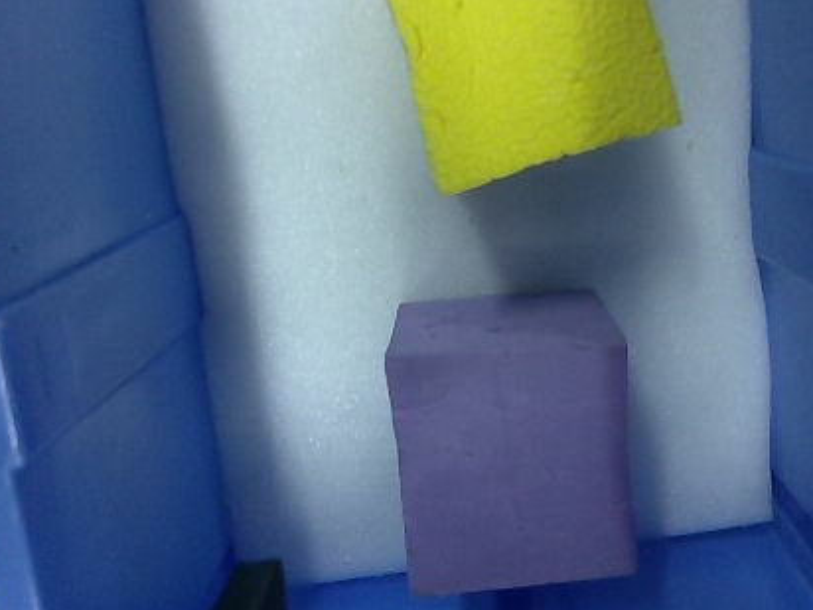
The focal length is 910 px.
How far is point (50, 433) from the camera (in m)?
0.19
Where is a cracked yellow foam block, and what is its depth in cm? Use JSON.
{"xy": [517, 2], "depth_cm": 19.6}
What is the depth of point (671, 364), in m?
0.28
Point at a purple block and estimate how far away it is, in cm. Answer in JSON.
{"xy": [506, 385], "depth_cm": 21.7}
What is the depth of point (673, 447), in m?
0.28
